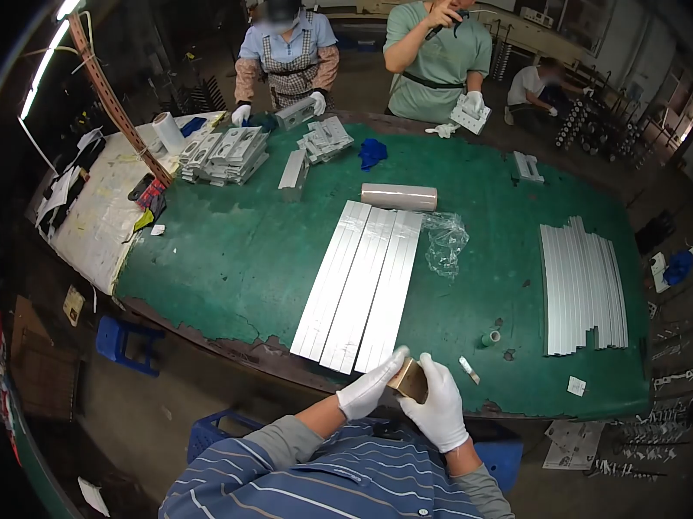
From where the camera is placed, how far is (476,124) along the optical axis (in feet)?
2.741

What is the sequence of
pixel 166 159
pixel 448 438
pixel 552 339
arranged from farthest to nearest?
pixel 166 159, pixel 552 339, pixel 448 438

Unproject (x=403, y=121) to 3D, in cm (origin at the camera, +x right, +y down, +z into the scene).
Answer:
(23.8, -61.0, 103.6)

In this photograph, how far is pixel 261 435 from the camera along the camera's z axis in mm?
326

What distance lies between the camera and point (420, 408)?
357 millimetres

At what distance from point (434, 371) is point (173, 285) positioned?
0.841m

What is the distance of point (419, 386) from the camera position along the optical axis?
389 mm

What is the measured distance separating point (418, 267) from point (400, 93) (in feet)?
2.453

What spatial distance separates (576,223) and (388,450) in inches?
41.22

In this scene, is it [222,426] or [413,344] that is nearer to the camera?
[413,344]

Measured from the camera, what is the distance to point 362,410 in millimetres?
382

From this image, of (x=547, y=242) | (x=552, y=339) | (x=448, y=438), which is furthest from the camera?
(x=547, y=242)

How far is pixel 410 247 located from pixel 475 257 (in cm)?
23.1

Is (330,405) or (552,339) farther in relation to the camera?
(552,339)

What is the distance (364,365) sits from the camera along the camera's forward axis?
1.980ft

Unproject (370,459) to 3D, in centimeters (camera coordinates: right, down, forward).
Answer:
(2.6, 27.9, 29.2)

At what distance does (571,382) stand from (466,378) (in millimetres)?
391

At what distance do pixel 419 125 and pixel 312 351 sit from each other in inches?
38.85

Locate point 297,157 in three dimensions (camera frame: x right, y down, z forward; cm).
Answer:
(-18.0, -36.4, 89.5)

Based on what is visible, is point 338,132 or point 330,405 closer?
point 330,405

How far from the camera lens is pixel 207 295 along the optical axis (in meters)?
0.769

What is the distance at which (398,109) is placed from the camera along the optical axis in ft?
3.299

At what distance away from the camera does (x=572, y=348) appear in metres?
0.574
